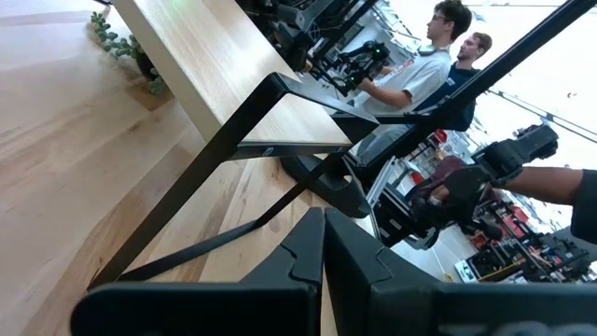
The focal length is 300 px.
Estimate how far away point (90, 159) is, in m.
0.24
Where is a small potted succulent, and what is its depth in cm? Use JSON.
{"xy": [118, 48], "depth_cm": 35.9}
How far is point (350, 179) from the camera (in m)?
0.58
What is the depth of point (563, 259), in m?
2.98
